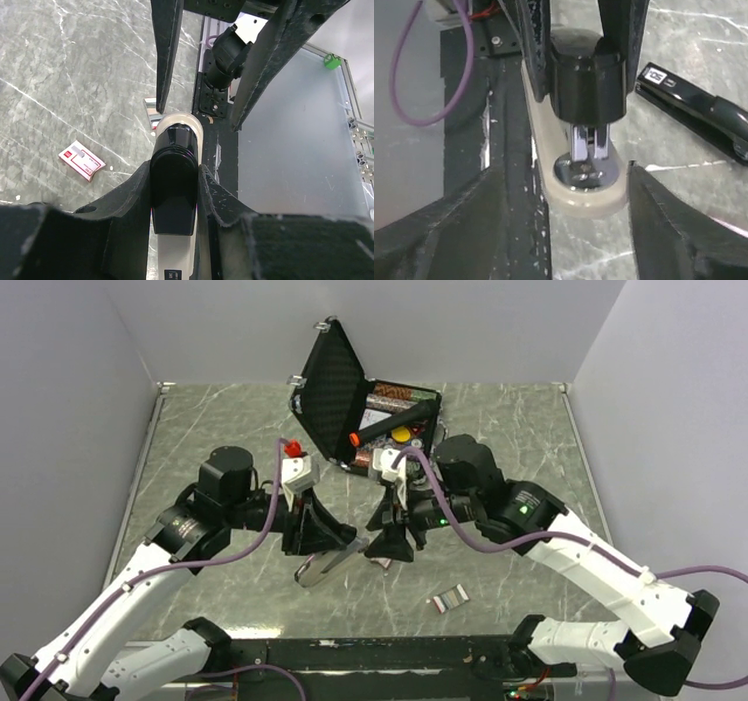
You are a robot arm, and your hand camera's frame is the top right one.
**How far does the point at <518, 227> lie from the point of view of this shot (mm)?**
~439mm.

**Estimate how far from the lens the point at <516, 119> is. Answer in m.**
~0.468m.

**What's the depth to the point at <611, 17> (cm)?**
~15.3cm.

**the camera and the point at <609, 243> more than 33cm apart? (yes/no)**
Yes.

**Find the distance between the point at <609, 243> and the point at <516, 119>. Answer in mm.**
~173mm.

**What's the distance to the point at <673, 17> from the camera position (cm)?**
~45.4cm.

